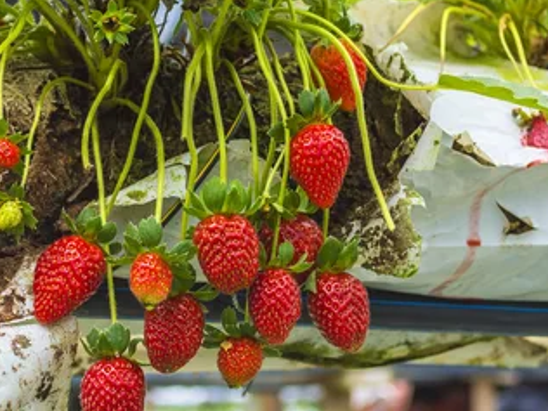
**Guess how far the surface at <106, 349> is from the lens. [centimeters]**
76.5 centimeters

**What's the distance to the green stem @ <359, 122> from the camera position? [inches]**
32.4 inches

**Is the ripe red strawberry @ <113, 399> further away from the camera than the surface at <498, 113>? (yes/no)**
no

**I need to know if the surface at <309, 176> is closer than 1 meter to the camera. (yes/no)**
yes

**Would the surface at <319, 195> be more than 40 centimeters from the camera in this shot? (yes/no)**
yes

